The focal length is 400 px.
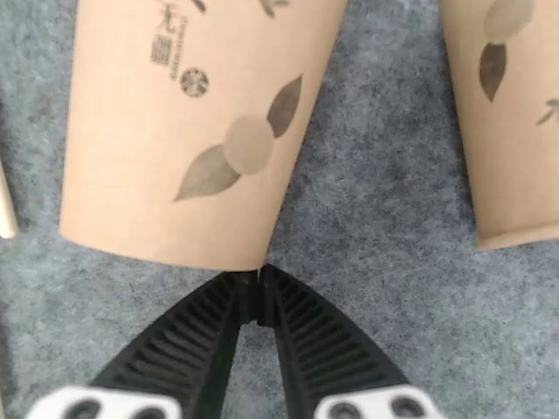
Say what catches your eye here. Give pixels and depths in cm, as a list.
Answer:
- leaf-printed cup (193, 122): 8.6 cm

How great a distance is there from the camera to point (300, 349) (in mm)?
91

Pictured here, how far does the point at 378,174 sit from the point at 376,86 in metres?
0.032

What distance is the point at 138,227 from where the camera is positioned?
0.287ft

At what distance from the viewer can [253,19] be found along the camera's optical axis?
8.4 cm

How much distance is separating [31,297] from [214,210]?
0.275 feet

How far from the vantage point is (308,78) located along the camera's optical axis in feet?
0.320

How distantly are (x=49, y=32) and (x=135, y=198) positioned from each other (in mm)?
93

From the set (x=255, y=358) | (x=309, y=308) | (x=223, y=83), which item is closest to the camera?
(x=223, y=83)

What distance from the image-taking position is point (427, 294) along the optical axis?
0.141 m

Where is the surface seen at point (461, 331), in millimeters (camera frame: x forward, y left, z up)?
(140, -65, -44)

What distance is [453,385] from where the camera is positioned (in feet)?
0.452

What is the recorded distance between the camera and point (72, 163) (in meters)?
0.093

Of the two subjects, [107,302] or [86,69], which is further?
[107,302]

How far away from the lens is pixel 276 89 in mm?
91

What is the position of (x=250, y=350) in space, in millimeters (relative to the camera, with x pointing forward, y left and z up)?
(133, 8, -49)

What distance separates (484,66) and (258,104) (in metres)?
0.065

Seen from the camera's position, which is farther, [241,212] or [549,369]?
[549,369]
